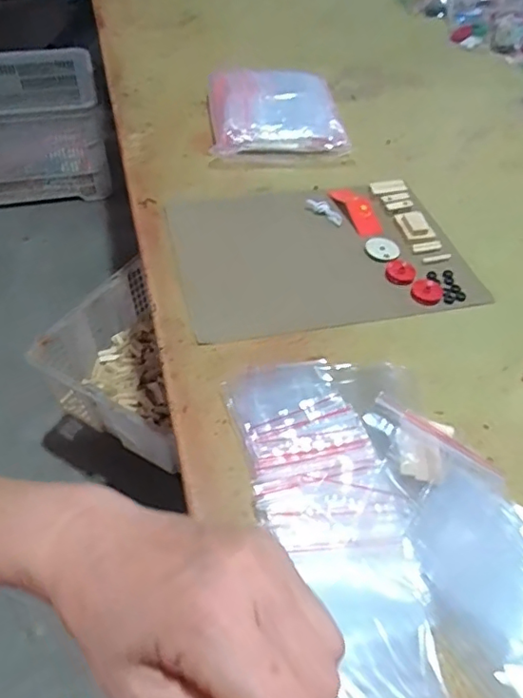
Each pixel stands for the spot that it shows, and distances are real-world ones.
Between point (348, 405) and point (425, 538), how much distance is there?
0.114 metres

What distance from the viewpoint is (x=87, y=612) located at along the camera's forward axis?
0.200 meters

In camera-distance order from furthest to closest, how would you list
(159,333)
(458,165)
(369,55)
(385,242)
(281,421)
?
1. (369,55)
2. (458,165)
3. (385,242)
4. (159,333)
5. (281,421)

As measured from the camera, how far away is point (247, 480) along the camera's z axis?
1.266 ft

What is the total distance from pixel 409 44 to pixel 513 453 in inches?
31.36

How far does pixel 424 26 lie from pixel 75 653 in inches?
50.58

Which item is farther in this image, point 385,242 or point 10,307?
point 10,307

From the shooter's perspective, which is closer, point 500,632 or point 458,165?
point 500,632

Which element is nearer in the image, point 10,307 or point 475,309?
point 475,309

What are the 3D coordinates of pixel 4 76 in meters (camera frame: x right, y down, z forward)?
(-0.987, -1.046, 2.118)

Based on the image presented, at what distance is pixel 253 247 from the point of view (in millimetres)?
570

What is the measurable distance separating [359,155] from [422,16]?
1.767ft

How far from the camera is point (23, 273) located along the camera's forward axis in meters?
1.830

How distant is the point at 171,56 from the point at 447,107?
44.6 cm

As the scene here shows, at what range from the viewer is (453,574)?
0.348 metres

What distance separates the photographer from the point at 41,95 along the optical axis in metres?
2.268

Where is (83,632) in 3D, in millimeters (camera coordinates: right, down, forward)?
(-65, 103, 200)

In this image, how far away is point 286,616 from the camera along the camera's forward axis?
0.196 metres

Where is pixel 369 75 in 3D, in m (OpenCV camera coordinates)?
(0.166, -0.420, 0.848)

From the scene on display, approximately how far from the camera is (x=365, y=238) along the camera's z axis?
0.587 m

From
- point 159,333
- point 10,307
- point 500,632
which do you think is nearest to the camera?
point 500,632

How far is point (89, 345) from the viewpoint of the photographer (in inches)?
43.82

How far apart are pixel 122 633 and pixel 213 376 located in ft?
0.900
